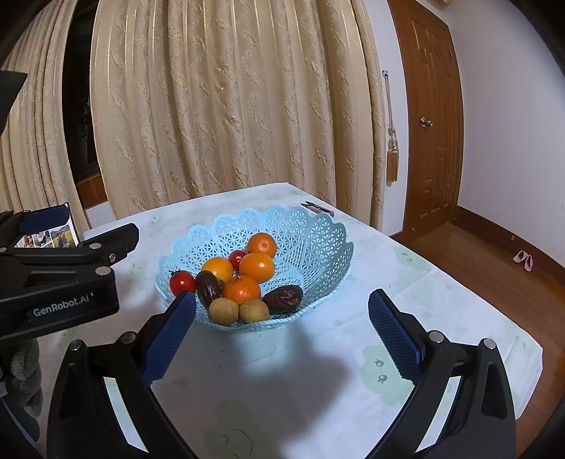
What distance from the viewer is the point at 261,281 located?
23.7 cm

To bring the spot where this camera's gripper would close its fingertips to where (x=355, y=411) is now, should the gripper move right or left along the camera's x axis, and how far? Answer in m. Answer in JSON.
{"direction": "right", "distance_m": 0.053}

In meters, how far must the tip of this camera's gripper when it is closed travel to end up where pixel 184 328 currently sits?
0.063

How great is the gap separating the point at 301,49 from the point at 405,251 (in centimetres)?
85.0

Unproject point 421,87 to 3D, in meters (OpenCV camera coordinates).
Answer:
(0.983, -1.005, 1.010)

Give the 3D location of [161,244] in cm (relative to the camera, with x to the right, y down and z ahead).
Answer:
(-23.0, 2.4, 37.8)

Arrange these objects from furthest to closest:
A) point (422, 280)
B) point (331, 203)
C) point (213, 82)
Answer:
point (331, 203) → point (213, 82) → point (422, 280)

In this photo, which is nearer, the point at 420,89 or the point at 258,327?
the point at 258,327

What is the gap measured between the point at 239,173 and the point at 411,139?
1151mm

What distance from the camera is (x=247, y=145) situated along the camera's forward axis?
0.750 metres

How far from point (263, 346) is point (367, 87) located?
3.285ft

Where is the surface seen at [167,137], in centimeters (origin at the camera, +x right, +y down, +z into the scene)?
(-41.1, -34.6, 66.6)

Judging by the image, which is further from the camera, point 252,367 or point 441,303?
point 441,303

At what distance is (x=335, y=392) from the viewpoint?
0.126m

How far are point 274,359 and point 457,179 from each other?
2.334 meters

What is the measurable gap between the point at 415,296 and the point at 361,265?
0.083m

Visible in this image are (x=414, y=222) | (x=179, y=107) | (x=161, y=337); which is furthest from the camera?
(x=414, y=222)

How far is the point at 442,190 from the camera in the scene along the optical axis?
1.500m

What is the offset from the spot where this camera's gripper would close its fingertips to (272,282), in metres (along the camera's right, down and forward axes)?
(-0.010, 0.023, 0.119)

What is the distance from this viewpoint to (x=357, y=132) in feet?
2.644

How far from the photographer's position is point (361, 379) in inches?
5.16

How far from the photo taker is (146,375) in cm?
5.0

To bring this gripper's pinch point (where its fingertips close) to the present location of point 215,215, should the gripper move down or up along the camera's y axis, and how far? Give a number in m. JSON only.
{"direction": "up", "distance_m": 0.073}

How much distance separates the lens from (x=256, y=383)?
142 mm

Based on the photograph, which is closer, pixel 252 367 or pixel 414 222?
pixel 252 367

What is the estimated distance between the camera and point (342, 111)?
0.789 metres

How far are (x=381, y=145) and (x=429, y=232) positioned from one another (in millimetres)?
1298
